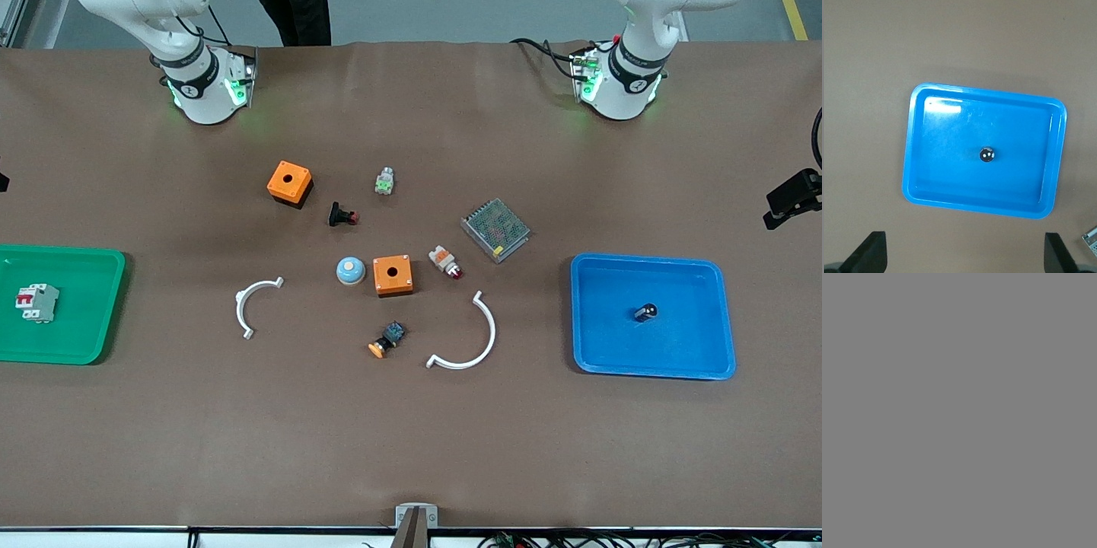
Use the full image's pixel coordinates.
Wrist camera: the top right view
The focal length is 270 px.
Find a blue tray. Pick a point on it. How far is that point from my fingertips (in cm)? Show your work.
Where the fingertips would meet: at (965, 247), depth ≈ 16.4 cm
Blue tray: at (945, 174), depth ≈ 60.8 cm
Ahead = object depth - fingertip depth = 60.8 - 16.4 = 44.4 cm
Right of the fingertips ≈ -7.2 cm
Down from the fingertips ≈ 0.2 cm
Total distance = √(ahead² + right² + down²) = √(44.4² + (-7.2)² + 0.2²) = 45.0 cm
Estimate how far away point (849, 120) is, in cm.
59.9
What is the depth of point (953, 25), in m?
0.580
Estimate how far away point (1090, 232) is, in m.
0.611
